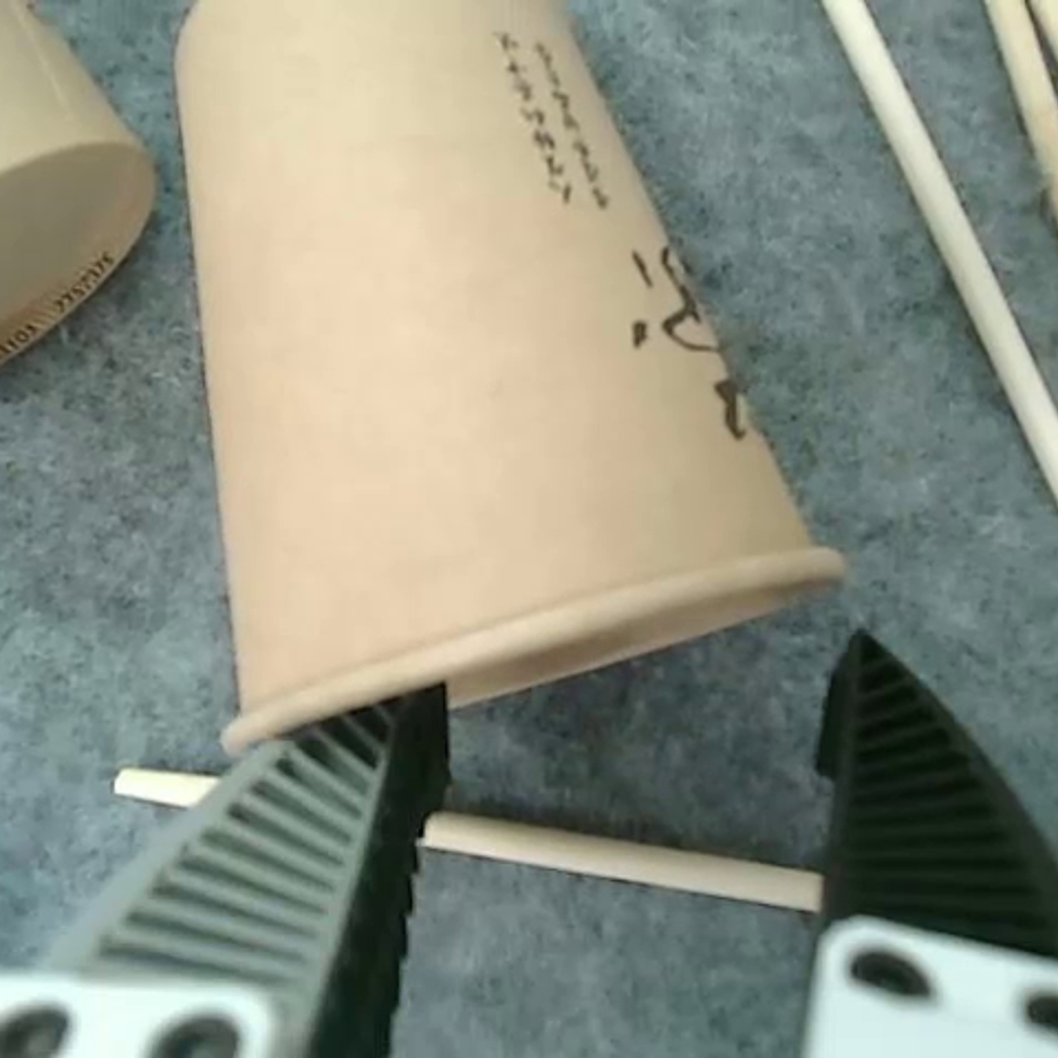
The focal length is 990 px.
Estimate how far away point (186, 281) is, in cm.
16.8
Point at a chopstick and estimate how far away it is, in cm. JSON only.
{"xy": [611, 862], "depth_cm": 16.0}
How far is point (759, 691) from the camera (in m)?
0.17
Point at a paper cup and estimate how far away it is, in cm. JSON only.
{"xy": [437, 375], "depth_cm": 10.1}
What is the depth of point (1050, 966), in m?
0.08
